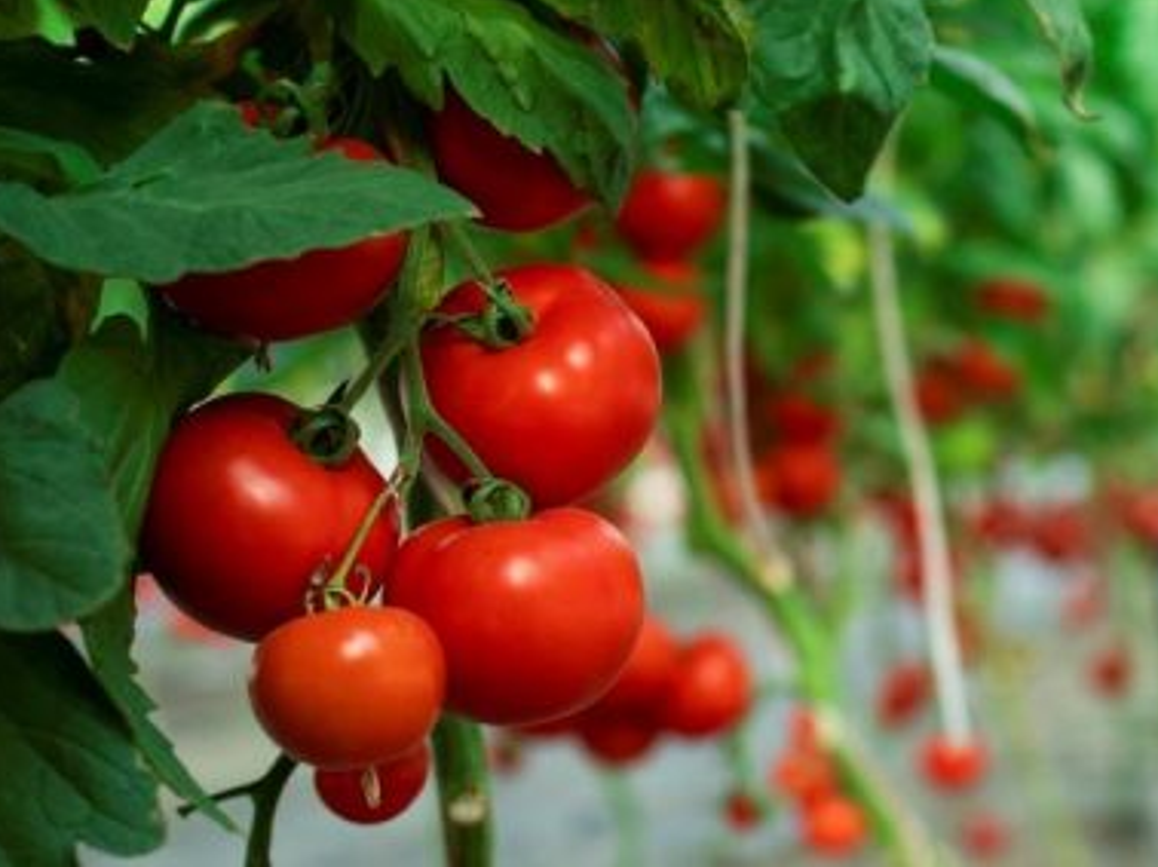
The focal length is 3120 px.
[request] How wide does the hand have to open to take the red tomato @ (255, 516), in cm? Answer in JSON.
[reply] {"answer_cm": 7.5}
